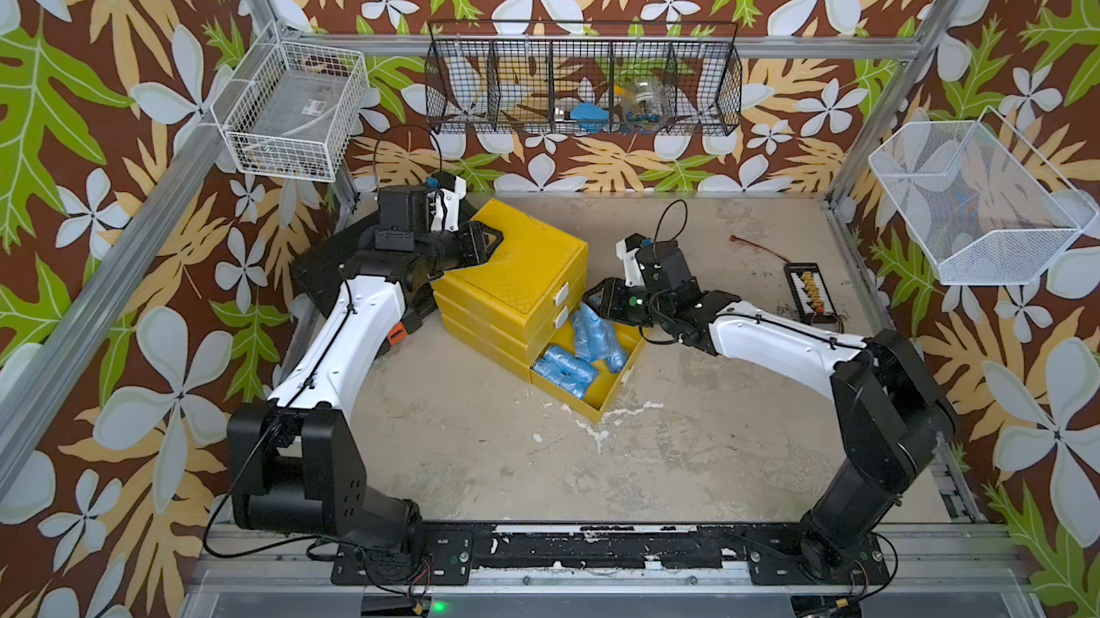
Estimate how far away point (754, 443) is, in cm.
87.0
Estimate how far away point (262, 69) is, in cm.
86.2
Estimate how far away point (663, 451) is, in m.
0.861
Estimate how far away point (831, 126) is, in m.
1.123
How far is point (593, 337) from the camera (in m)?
0.904
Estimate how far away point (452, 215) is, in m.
0.751
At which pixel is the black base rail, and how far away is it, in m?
(676, 554), 0.767 m
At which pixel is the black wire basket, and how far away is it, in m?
(522, 76), 0.982 m
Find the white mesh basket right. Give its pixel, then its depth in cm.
(942, 176), 91.3 cm
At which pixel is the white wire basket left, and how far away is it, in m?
(287, 106), 0.871 m
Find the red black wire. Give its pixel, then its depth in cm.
(733, 237), 114.4 cm
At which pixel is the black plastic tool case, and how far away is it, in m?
(354, 251), 0.626 m
